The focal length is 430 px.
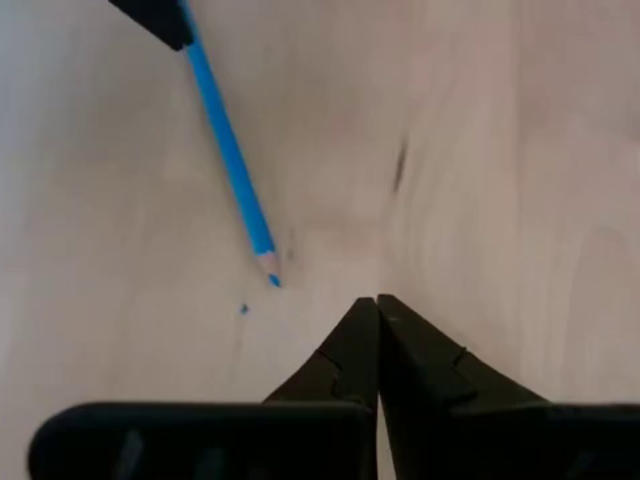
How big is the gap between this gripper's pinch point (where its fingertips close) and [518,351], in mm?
42

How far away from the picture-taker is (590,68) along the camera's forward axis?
148 millimetres

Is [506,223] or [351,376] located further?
[506,223]

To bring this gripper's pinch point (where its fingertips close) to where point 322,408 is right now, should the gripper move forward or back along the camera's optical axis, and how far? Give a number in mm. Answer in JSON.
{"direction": "back", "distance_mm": 74}

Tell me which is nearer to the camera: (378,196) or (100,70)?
(378,196)

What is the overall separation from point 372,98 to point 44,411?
0.15 metres

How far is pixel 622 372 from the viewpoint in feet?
0.35

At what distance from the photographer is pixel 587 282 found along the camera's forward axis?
117 mm

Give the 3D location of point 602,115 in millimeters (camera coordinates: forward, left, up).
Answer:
(141, -93, 41)

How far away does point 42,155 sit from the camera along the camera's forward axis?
164 mm

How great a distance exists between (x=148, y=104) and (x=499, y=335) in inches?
5.80

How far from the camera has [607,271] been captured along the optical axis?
11.8 centimetres

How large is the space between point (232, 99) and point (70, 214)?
72mm

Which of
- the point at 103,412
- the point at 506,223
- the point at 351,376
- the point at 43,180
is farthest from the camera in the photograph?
the point at 43,180

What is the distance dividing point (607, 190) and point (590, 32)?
0.211 ft

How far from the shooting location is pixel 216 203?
14.8 cm

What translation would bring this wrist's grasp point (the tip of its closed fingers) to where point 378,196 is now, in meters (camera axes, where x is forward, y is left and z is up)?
(0.031, -0.007, 0.034)

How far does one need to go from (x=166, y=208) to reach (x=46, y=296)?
5.1 cm

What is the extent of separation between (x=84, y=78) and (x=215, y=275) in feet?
0.35

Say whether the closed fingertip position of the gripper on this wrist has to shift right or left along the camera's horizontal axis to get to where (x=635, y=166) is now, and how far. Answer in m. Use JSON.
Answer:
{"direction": "right", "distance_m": 0.087}

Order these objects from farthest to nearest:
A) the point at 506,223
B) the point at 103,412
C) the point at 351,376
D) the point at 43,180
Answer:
the point at 43,180 > the point at 506,223 > the point at 351,376 > the point at 103,412

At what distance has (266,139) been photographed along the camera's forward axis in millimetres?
155

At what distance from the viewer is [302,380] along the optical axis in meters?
0.06

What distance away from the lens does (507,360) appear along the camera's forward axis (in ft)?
0.37

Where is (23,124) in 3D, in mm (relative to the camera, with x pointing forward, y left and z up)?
(171, 117, 46)

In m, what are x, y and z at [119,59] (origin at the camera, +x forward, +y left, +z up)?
(0.178, 0.082, 0.074)

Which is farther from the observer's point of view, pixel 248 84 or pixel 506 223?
pixel 248 84
